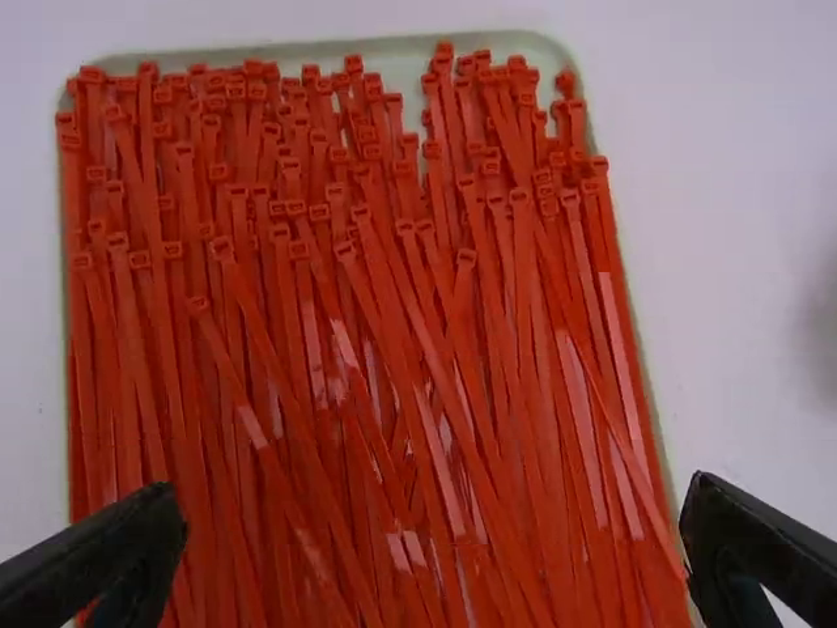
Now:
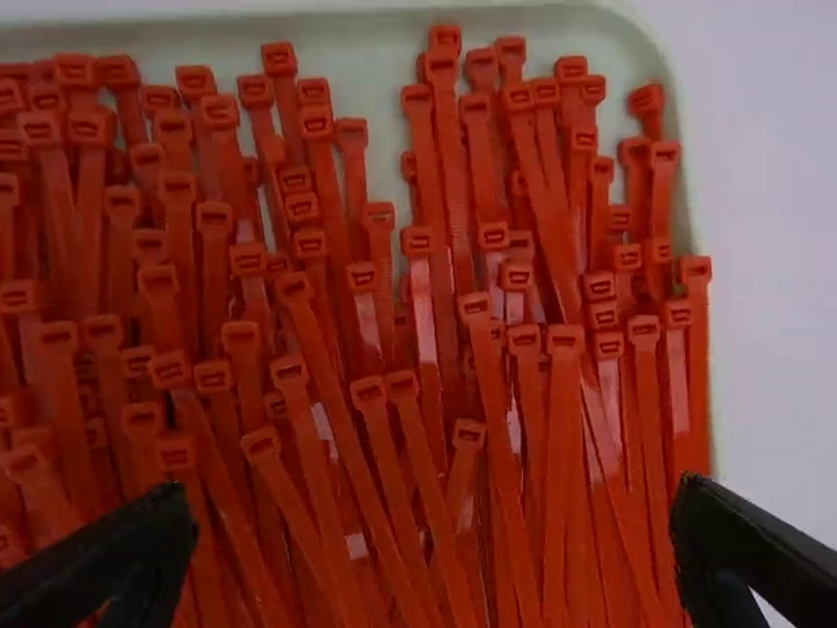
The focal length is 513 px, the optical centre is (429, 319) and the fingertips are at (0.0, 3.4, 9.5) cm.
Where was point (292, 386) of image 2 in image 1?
[362, 220]
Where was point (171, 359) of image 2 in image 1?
[298, 201]
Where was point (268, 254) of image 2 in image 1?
[349, 157]
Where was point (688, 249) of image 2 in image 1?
[595, 156]
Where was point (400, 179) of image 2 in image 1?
[421, 125]
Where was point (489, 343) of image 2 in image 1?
[476, 204]
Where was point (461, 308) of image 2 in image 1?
[458, 185]
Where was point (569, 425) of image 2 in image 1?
[527, 250]
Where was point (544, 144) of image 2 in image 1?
[503, 102]
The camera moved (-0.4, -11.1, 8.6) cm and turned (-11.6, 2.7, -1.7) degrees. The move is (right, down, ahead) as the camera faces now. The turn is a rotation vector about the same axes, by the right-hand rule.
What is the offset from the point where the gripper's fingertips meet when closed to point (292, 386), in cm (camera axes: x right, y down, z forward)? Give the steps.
Match in image 1: (362, 220)
Lens distortion: small
Corrected for the turn = (362, 220) rotated by (11.6, -2.7, 1.7) degrees = (337, 103)
Parallax in y = 103 − 386 = -283 px
Pixels from centre = 103 − 319 = -216 px
Depth = (focal length × move down − pixels from centre × move ahead) / parallax = (513 × (-11.1) − (-216) × 8.6) / (-283) = (-5694.3 − (-1857.6)) / (-283) = -3836.7 / (-283) = 13.6 cm
Right of the camera = (x − centre x) × depth / focal length = (292 − 429) × 13.6 / 513 = -3.6 cm
Down from the camera = (y − centre y) × depth / focal length = (386 − 319) × 13.6 / 513 = 1.8 cm
From the fingertips = (right, down, depth) − fingertips = (-3.6, 1.8, 13.6) − (0.0, 3.4, 9.5) = (-3.6, -1.6, 4.1) cm
Between the fingers? no
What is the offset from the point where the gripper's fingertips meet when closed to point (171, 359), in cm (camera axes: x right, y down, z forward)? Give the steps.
Match in image 1: (298, 201)
Lens distortion: small
Corrected for the turn = (298, 201) rotated by (11.6, -2.7, 1.7) degrees = (267, 77)
Parallax in y = 77 − 359 = -282 px
Pixels from centre = 77 − 319 = -242 px
Depth = (focal length × move down − pixels from centre × move ahead) / parallax = (513 × (-11.1) − (-242) × 8.6) / (-282) = (-5694.3 − (-2081.2)) / (-282) = -3613.1 / (-282) = 12.8 cm
Right of the camera = (x − centre x) × depth / focal length = (171 − 429) × 12.8 / 513 = -6.4 cm
Down from the camera = (y − centre y) × depth / focal length = (359 − 319) × 12.8 / 513 = 1.0 cm
From the fingertips = (right, down, depth) − fingertips = (-6.4, 1.0, 12.8) − (0.0, 3.4, 9.5) = (-6.4, -2.4, 3.3) cm
Between the fingers? no
